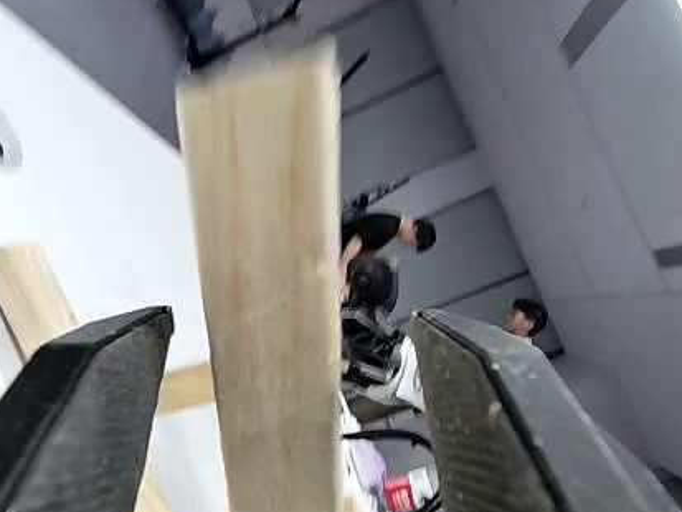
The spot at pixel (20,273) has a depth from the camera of 29 centimetres.
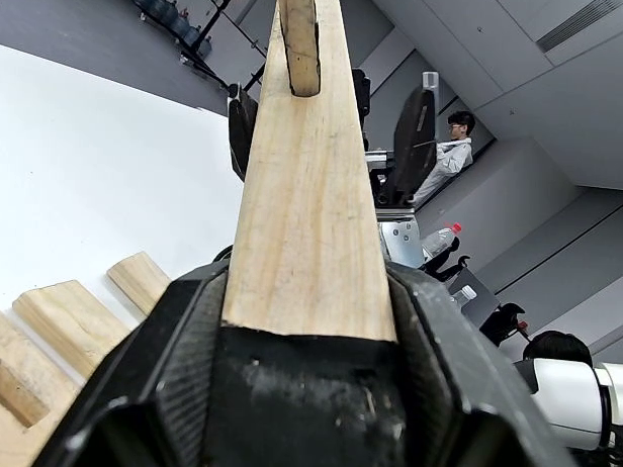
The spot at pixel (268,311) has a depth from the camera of 7 centimetres.
